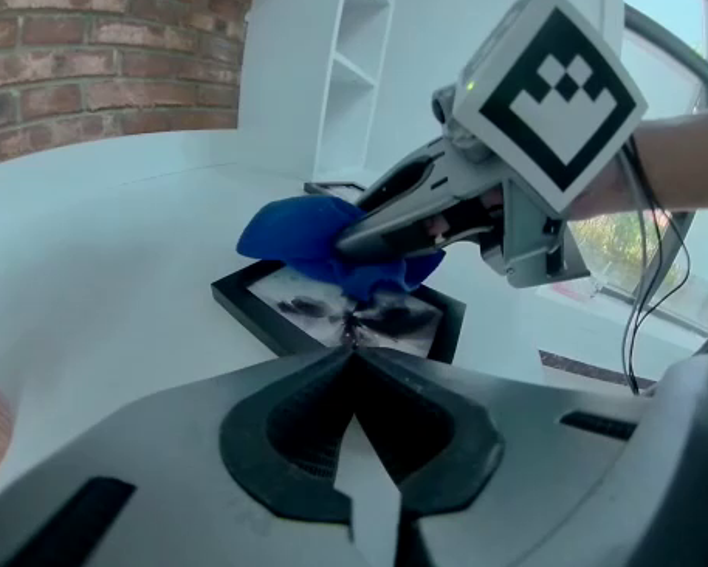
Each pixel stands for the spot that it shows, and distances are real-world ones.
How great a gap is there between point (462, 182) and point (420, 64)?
86.6 cm

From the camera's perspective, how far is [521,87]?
0.048 metres

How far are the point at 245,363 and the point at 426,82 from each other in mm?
847

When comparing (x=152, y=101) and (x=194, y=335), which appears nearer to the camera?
(x=194, y=335)

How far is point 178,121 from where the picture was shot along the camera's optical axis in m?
0.355

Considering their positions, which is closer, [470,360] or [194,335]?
[194,335]

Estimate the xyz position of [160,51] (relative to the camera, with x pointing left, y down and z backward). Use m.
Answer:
(0.384, -0.426, -0.225)

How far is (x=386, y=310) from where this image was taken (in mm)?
166

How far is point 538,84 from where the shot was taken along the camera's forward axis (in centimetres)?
4.4

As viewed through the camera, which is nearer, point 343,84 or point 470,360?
point 470,360

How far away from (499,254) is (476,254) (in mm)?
177

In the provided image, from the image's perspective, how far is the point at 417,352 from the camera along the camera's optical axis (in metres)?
0.140

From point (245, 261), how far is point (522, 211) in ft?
0.666

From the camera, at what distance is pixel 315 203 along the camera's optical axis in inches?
6.29

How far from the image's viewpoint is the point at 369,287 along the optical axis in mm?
170

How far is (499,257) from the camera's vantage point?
13.8 cm

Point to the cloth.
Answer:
(304, 231)

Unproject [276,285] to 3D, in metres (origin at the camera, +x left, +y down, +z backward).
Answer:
(0.055, 0.003, -0.162)
